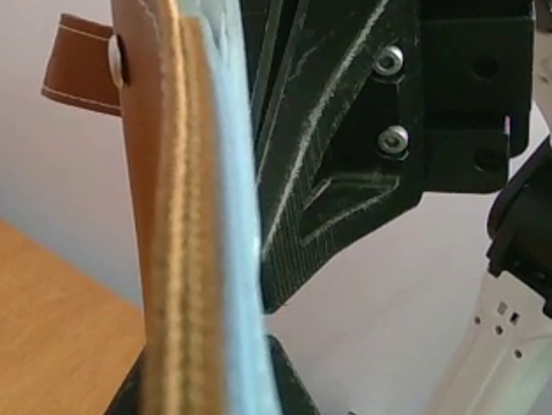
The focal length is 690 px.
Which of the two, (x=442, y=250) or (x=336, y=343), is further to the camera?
(x=336, y=343)

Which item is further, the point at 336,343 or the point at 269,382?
the point at 336,343

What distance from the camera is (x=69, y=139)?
2.987 ft

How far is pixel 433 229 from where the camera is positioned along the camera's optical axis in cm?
84.4

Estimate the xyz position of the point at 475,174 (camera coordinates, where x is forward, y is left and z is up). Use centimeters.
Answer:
(18.3, -5.1, 0.9)

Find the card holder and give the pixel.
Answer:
(169, 241)

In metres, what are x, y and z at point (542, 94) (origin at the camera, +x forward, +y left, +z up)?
(0.368, -0.138, 0.060)

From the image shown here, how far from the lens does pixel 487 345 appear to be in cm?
49.6

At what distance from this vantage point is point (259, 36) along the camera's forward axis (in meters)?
0.149

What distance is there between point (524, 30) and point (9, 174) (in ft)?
2.908

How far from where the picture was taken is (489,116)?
0.588ft

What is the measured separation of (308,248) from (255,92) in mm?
33

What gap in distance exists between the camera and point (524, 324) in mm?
475

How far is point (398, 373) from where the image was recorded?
89.6 cm

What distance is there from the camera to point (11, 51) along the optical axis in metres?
0.903

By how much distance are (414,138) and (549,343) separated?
0.350 meters

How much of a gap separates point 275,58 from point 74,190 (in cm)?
82.3
